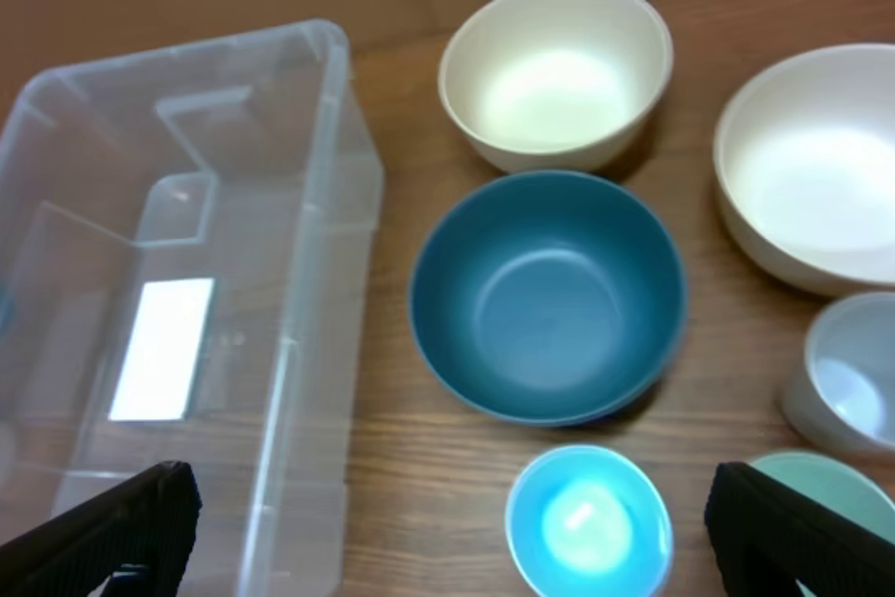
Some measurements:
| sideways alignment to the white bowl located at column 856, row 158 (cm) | 28.8 right |
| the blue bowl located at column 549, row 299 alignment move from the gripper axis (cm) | 7.4 right and 9.3 down |
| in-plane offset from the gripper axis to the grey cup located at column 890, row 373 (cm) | 25.2 right and 9.4 down |
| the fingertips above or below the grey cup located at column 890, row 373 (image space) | below |
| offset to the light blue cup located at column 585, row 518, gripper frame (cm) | 8.3 right, 18.1 down and 16.4 forward |
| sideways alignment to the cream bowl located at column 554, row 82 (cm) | 9.2 right |
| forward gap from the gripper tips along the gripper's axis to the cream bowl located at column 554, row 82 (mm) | 430 |
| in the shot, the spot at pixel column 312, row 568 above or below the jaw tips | below |
